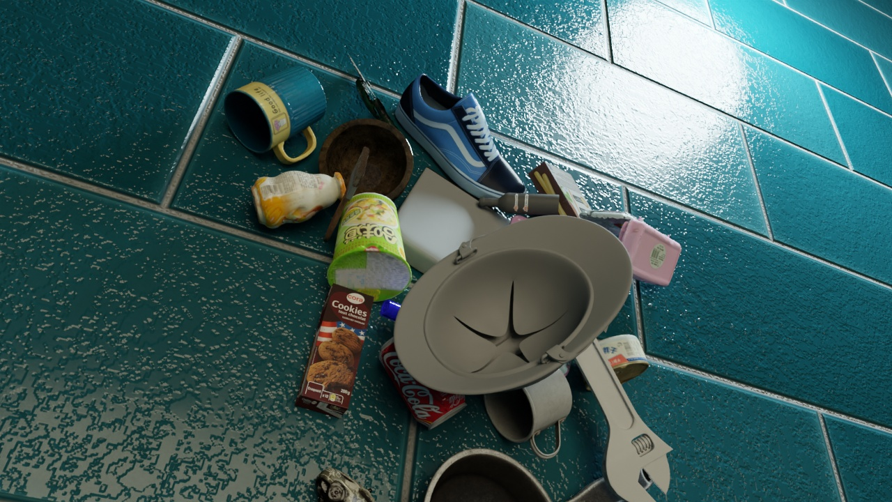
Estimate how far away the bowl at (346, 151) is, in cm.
84.7
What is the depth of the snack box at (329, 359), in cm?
71.4
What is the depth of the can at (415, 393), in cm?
72.1
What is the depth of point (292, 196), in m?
0.742
